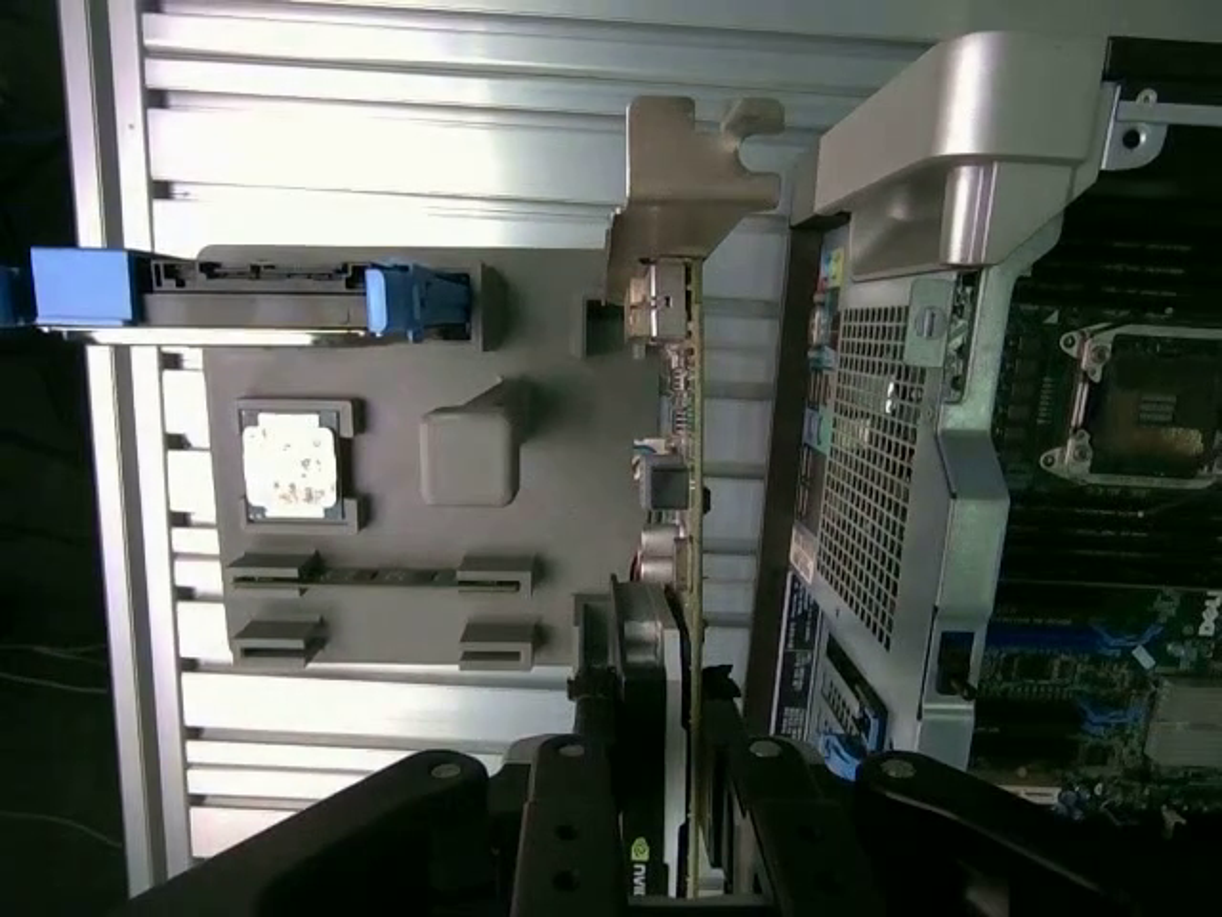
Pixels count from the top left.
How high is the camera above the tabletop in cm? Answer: about 36.3 centimeters
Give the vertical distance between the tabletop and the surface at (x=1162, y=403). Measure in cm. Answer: about 0.0 centimeters
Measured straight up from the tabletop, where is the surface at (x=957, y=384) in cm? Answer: about 14.2 centimeters
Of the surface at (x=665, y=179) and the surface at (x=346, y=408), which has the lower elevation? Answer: the surface at (x=346, y=408)
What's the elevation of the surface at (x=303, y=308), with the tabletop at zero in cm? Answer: about 15.2 centimeters
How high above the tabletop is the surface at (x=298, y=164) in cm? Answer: about 0.0 centimeters
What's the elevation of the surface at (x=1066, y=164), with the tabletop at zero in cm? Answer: about 15.5 centimeters
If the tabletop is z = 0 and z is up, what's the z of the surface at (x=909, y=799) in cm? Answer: about 27.7 centimeters
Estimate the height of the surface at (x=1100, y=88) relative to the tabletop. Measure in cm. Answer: about 15.7 centimeters
